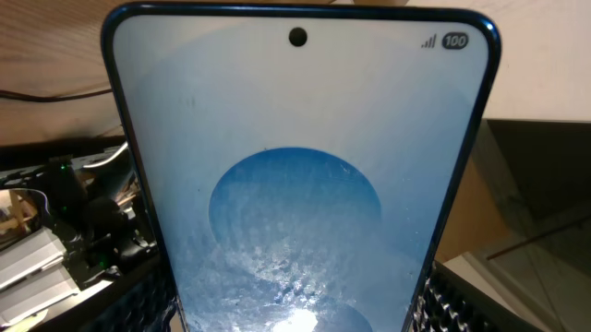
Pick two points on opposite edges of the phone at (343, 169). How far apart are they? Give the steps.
Real span ≈ 7.7 cm
Edges: (136, 166), (462, 171)
Span in the image = √((462 − 136)² + (171 − 166)²) = 326 px
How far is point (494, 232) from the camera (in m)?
0.935
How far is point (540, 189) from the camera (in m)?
0.916
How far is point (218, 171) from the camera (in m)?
0.071
